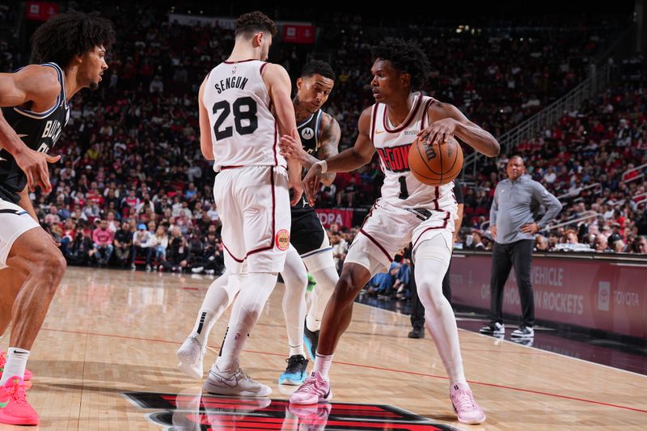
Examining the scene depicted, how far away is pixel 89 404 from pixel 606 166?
16.1 m

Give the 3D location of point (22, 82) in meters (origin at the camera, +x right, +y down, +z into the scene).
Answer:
(-1.37, -0.60, 3.19)

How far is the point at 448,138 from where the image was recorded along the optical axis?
3.62m

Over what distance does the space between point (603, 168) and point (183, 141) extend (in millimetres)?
13134

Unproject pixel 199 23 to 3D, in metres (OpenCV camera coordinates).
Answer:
(-5.12, -7.93, 29.02)

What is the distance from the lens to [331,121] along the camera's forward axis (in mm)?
4996

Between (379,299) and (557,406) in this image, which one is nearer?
(557,406)

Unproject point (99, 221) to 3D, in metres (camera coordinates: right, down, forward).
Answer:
(-5.55, 0.14, 17.48)

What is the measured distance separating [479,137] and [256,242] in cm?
132

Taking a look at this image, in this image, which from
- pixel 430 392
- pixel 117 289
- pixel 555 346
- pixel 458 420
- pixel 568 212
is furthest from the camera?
pixel 568 212

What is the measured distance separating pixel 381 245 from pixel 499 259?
466 cm

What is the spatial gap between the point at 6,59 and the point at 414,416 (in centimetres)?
2535

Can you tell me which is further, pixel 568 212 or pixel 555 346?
pixel 568 212

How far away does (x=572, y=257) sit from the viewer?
29.7 ft

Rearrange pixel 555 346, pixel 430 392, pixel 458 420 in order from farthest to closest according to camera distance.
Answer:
pixel 555 346, pixel 430 392, pixel 458 420

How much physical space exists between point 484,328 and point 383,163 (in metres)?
4.52

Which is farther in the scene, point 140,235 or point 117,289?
point 140,235

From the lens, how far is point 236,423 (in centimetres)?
316

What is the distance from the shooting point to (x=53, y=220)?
56.2 feet

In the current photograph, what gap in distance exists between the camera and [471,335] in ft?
25.2

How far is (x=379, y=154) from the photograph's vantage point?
4148mm

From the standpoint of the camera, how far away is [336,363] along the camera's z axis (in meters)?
5.20

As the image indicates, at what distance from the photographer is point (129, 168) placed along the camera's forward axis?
2134 cm
